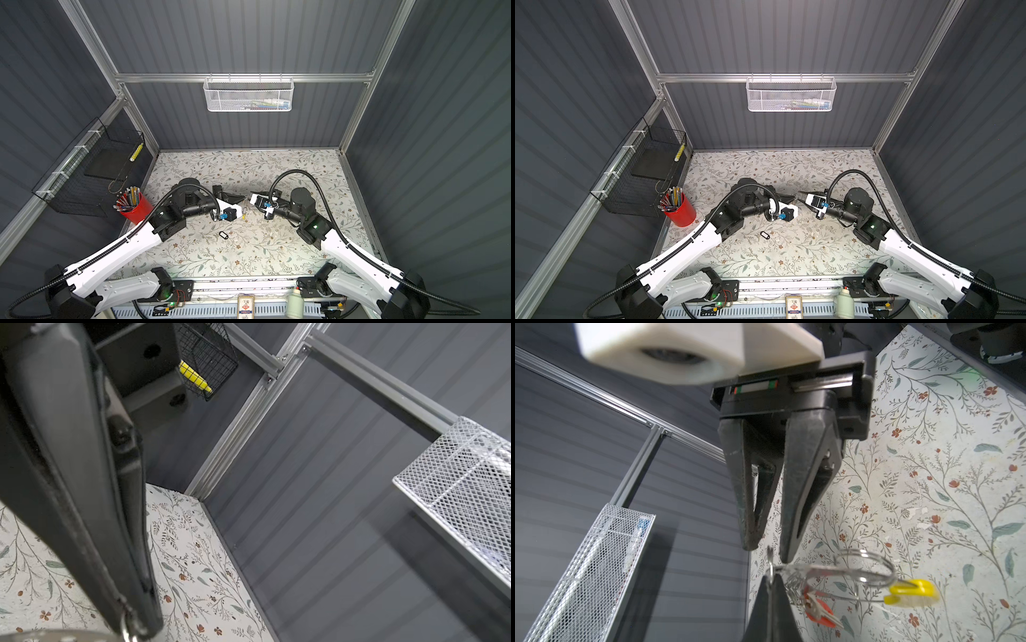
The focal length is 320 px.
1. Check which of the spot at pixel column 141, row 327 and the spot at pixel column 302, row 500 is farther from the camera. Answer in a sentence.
The spot at pixel column 302, row 500 is farther.
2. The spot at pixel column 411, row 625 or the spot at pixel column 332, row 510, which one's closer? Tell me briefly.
The spot at pixel column 411, row 625.
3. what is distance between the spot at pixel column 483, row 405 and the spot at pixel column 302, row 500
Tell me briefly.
Around 12.5 inches, point to point.
